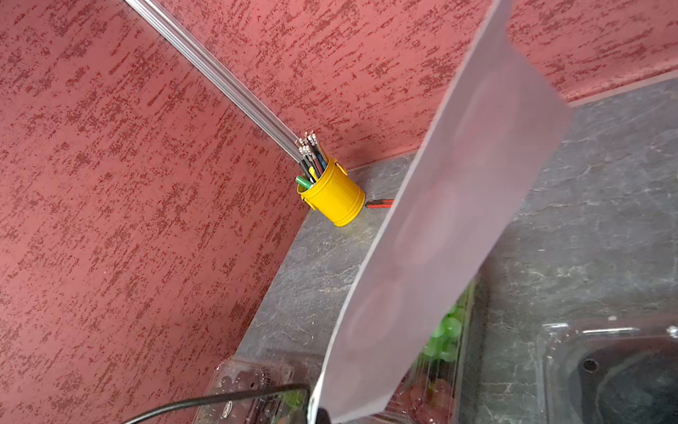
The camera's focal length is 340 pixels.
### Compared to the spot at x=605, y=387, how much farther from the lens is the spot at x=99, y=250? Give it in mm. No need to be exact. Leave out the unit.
393

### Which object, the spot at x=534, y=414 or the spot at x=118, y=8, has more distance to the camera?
spot at x=118, y=8

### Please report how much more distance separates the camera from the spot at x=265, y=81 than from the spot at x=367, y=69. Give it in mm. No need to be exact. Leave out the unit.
146

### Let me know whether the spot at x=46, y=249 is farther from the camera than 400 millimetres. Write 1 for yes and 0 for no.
1

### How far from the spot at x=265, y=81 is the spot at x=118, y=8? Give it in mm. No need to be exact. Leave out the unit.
330

